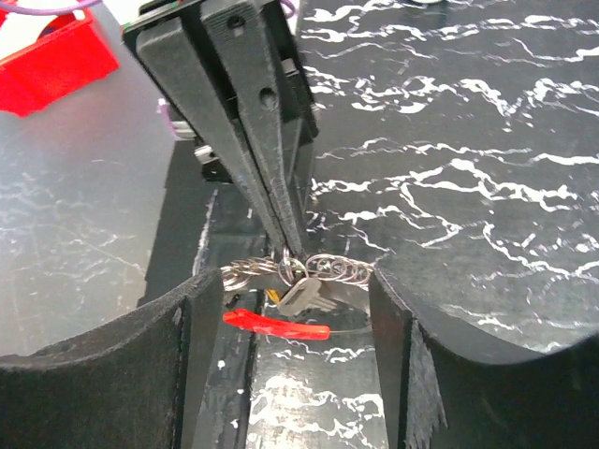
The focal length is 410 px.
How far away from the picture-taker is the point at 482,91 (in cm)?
43.7

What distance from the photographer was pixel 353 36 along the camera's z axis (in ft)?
1.658

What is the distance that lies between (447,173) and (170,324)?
1.192 ft

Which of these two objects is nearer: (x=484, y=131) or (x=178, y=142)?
(x=484, y=131)

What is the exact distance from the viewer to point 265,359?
1.170ft

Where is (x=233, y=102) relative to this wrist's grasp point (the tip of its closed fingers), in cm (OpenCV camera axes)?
(-2.9, -7.7, 4.4)

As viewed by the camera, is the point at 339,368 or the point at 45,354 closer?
the point at 45,354

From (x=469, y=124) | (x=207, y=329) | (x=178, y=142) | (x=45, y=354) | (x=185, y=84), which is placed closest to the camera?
(x=45, y=354)

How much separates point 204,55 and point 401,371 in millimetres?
158

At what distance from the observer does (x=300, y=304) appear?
221 mm

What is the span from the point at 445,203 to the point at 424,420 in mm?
339

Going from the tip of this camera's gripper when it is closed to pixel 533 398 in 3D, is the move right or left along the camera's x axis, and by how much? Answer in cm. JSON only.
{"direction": "right", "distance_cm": 2.9}

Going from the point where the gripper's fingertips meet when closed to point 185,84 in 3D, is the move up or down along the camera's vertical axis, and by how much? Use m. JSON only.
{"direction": "up", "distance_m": 0.081}

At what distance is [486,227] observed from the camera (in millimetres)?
371

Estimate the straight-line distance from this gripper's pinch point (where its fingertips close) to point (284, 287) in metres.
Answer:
0.069

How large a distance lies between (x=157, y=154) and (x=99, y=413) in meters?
0.450

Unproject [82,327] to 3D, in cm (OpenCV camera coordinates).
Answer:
(-21.2, 10.1, 40.1)

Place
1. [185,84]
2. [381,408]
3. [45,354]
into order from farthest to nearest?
[381,408] > [185,84] > [45,354]

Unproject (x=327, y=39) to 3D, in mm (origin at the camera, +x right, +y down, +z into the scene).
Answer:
(35, -233, 511)

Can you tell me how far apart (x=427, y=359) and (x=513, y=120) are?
41.8 centimetres

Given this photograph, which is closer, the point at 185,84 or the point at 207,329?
the point at 207,329

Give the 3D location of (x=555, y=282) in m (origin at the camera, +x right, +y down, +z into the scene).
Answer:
(0.222, 0.050, 0.340)

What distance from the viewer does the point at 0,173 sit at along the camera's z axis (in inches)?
20.20

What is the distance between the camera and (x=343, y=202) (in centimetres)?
40.9

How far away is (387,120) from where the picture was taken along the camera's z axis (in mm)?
442

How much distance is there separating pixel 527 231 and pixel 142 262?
375 mm

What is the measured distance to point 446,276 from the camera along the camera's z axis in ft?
1.177
